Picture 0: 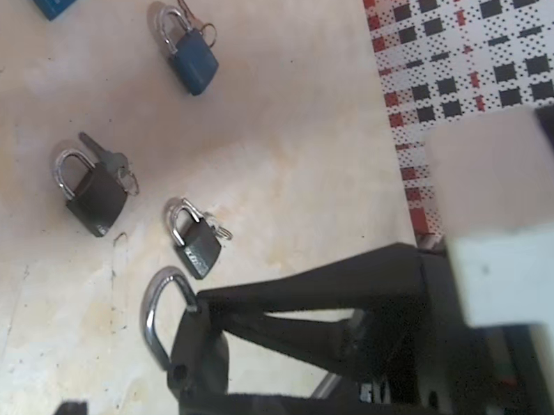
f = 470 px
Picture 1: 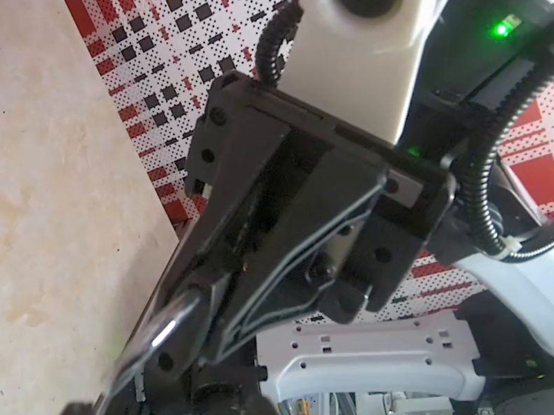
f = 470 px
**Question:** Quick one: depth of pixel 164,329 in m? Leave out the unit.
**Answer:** 0.125

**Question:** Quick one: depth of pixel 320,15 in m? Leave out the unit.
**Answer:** 0.148

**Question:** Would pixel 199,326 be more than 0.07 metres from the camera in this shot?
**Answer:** yes

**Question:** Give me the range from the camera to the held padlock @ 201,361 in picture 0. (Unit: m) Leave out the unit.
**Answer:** 0.166

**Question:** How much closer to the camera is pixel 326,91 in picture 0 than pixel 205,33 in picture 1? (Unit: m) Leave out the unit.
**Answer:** 0.128

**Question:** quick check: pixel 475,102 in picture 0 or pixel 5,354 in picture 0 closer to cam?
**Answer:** pixel 5,354 in picture 0

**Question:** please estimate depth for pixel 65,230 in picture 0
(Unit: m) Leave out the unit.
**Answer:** 0.255

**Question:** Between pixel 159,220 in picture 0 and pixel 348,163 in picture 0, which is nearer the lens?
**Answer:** pixel 159,220 in picture 0

